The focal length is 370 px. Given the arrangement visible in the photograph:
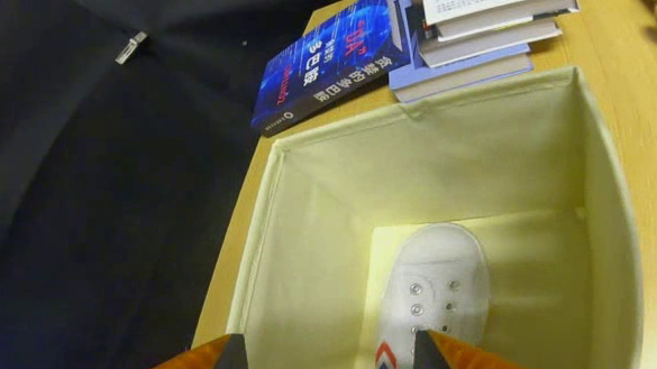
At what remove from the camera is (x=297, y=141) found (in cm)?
23.7

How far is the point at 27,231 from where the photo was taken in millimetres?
590

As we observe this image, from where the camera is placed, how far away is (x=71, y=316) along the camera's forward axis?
62.8cm

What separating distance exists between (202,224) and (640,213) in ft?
2.96

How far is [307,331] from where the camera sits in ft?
0.80

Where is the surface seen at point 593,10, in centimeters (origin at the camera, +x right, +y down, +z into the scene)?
(32.1, -24.8, 31.2)

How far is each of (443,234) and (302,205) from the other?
0.12 metres

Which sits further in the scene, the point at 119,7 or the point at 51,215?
the point at 119,7

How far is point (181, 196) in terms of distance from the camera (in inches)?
34.55

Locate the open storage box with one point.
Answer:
(611, 227)

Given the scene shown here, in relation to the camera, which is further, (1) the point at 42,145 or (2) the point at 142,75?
(2) the point at 142,75

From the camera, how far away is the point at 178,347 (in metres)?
0.80

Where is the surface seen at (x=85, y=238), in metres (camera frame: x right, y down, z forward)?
(-0.544, 0.133, 0.691)

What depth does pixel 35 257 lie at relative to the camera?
59.4 centimetres

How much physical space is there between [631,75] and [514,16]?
140 millimetres

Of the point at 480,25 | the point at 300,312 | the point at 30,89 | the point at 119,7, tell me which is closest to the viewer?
the point at 300,312

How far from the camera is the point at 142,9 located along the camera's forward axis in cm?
75.7

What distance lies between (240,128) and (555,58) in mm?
858

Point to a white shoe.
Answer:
(427, 305)
